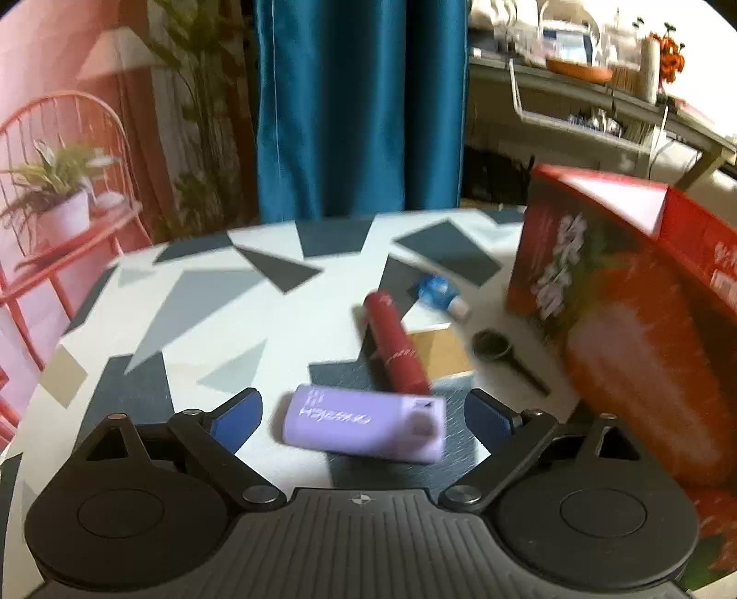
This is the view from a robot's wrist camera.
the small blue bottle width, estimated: 2.5cm
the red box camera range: 15.6cm
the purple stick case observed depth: 18.3cm
